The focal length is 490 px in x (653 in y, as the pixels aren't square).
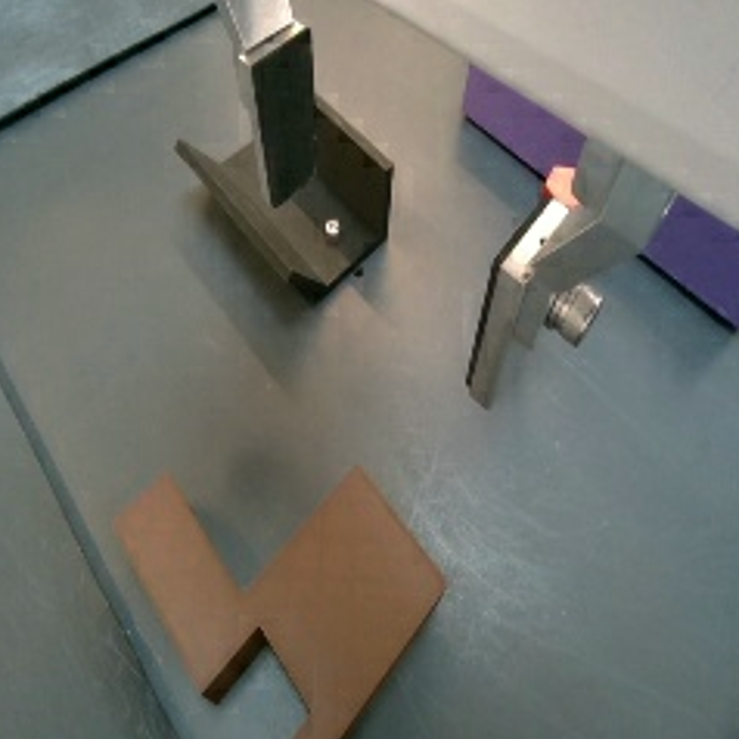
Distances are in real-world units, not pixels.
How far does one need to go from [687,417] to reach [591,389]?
0.057 meters

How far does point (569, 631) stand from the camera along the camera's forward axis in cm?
23.9

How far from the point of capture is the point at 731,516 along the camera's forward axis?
268 millimetres

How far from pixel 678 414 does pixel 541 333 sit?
0.085m

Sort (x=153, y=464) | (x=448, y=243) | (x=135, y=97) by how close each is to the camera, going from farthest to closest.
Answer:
(x=135, y=97) > (x=448, y=243) > (x=153, y=464)

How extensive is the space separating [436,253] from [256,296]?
12.4cm

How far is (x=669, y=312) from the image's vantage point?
324 mm

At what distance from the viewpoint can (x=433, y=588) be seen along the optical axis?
0.215m

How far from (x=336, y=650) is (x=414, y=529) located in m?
0.070

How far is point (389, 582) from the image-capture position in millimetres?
215

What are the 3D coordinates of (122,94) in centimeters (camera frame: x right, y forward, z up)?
(-20.6, 39.3, 17.2)

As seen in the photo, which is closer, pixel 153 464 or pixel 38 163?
pixel 153 464

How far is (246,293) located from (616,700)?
26.3 centimetres

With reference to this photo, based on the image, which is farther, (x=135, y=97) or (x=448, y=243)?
(x=135, y=97)

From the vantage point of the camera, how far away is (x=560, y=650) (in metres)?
0.235

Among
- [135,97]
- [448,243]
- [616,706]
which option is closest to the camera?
[616,706]

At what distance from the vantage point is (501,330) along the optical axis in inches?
4.61

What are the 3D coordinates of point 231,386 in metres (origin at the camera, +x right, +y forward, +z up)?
(-0.082, 0.286, -0.008)

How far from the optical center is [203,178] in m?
0.306

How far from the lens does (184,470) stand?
26.3 cm

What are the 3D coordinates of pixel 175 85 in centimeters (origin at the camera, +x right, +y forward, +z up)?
(-16.4, 40.1, 18.1)

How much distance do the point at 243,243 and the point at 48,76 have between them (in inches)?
8.28

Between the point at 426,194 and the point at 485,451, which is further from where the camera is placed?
the point at 426,194
